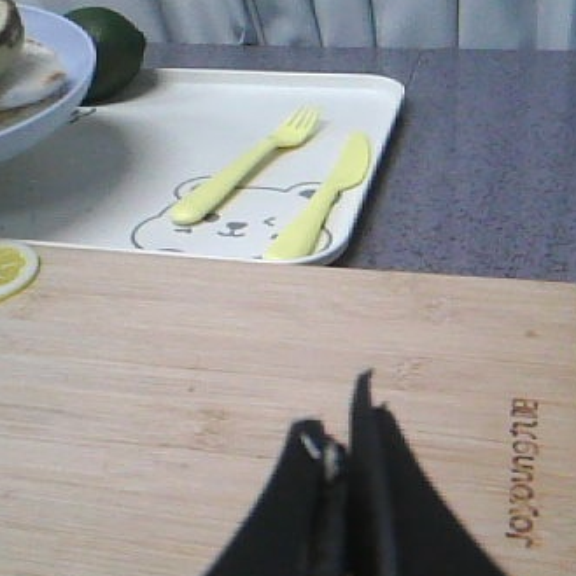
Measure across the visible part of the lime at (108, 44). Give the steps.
True span ~ 6.1 cm
Opposite edges: (101, 8), (119, 90)
Apparent span = sqrt((119 - 101)**2 + (90 - 8)**2) = 84 px
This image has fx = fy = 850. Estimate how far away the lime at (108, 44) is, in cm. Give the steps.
Distance = focal length * true span / apparent span = 850 * 6.1 / 84 = 61.7 cm
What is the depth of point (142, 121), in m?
0.627
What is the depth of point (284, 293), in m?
0.409
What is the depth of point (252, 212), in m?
0.502
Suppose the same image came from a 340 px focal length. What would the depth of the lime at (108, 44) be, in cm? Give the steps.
Distance = focal length * true span / apparent span = 340 * 6.1 / 84 = 24.7 cm
